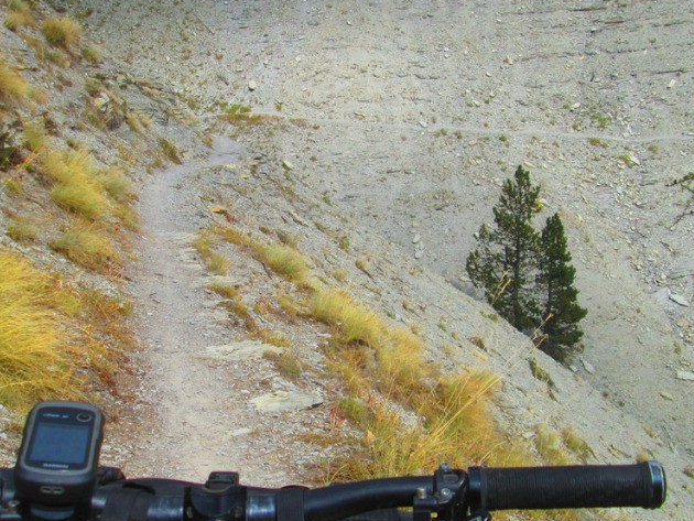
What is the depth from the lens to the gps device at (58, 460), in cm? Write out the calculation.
Opposite edges: (58, 401), (58, 505)
Physical size across the line of sight ≈ 18.2 cm
Apparent size = 505 − 401 = 104 px
Focal length ≈ 730 px
Distance = focal length × physical size / apparent size = 730 × 18.2 / 104 = 127.8 cm
